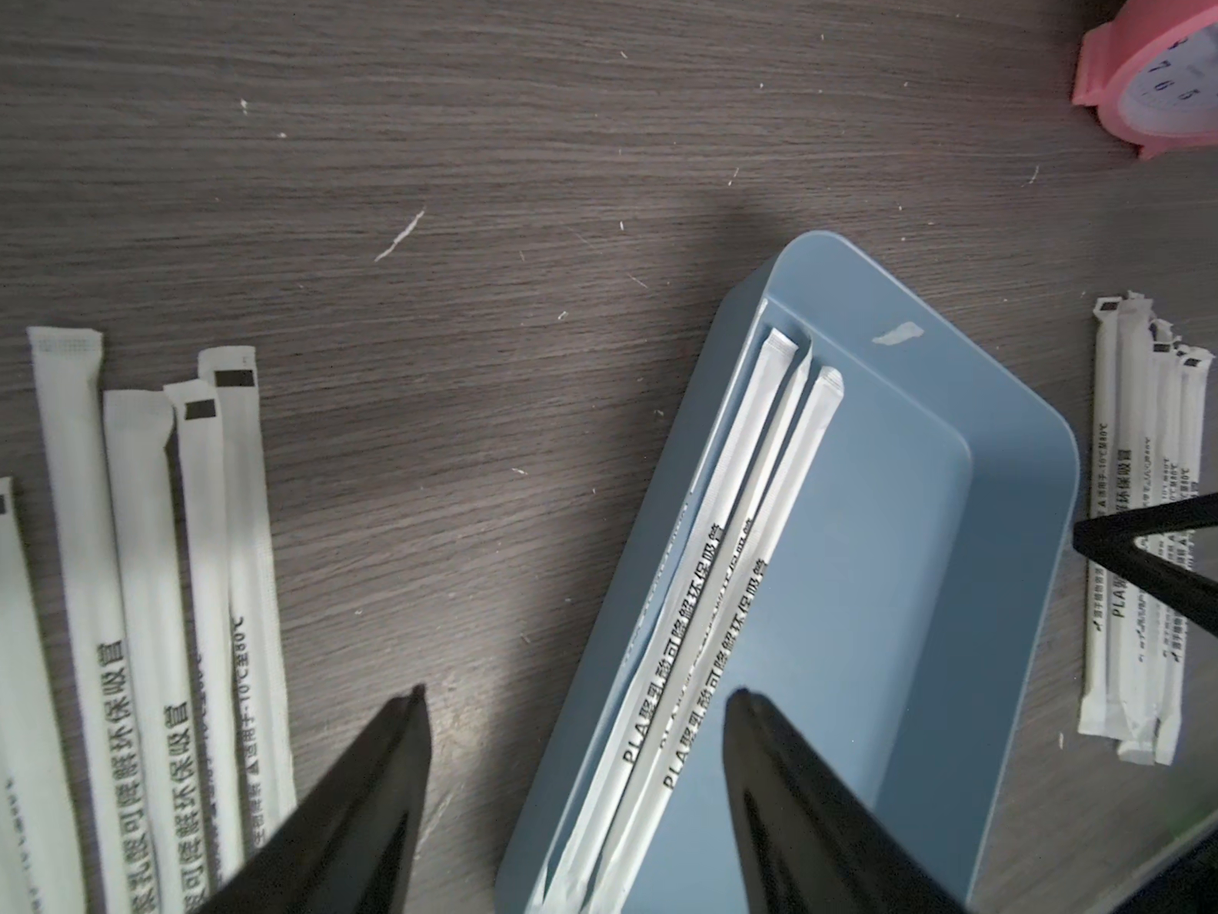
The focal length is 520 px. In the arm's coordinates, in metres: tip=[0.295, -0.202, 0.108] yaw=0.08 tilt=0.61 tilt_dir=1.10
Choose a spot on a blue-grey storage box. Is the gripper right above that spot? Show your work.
Blue-grey storage box: at (894, 621)
Spot straight below the gripper: (473, 606)
Gap right in the picture ≈ 0.198 m
Gap up in the picture ≈ -0.024 m
Picture right, in the arm's axes = (cos(yaw), sin(yaw)) = (cos(0.08), sin(0.08)) = (0.997, 0.080)
Picture up, in the arm's axes = (-sin(yaw), cos(yaw)) = (-0.080, 0.997)
Move = gap right * picture right + gap up * picture up = 0.198 * (0.997, 0.080) + (-0.024) * (-0.080, 0.997) = (0.199, -0.008) m
Target = tip + move = (0.295, -0.202) + (0.199, -0.008) = (0.494, -0.210) m
Distance to move = sqrt(0.199^2 + (-0.008)^2) = 0.199 m
Lined up (within 0.02 m)? 0.199 >= 0.02, so no
